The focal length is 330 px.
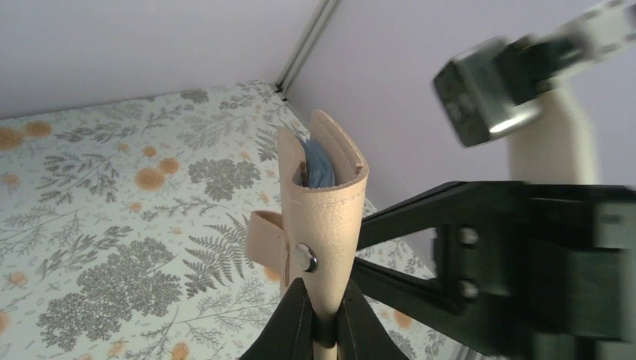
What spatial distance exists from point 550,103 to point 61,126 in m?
0.585

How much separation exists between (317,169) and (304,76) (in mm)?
762

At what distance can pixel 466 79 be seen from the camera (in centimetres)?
14.0

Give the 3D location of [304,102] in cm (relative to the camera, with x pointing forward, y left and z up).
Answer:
(83.1, 3.9, 19.6)

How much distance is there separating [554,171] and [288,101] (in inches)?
30.32

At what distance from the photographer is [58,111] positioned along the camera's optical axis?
487mm

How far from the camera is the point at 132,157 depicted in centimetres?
50.0

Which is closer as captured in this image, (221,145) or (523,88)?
(523,88)

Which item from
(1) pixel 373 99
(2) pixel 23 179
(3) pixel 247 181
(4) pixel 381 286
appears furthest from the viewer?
(1) pixel 373 99

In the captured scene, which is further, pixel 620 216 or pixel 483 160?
pixel 483 160

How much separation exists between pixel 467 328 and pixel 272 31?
0.671 m

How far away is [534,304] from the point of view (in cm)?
11.6

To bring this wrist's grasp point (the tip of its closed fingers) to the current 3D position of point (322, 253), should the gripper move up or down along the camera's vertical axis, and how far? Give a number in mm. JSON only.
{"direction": "up", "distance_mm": 18}

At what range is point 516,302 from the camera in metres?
0.119

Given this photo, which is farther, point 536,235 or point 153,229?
point 153,229

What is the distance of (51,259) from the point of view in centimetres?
37.4

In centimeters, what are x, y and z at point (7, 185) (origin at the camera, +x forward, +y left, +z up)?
(39.6, 38.4, -0.8)

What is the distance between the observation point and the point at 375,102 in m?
0.712

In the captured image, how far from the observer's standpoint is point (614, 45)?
11.8 centimetres

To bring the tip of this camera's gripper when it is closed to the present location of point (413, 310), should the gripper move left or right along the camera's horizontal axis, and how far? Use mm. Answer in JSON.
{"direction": "right", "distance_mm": 37}

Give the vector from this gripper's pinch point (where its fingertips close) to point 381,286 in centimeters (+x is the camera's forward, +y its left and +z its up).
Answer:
(4.3, -2.5, -1.2)

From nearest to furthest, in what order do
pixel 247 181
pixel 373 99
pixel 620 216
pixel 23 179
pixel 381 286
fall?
pixel 620 216 → pixel 381 286 → pixel 23 179 → pixel 247 181 → pixel 373 99

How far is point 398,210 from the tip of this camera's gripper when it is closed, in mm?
58

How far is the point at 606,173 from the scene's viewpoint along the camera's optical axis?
51.0cm

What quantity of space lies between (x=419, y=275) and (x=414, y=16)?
508 millimetres

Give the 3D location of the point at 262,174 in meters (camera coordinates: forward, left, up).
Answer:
(0.614, 0.108, 0.009)

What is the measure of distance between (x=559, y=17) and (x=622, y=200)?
53.9 cm
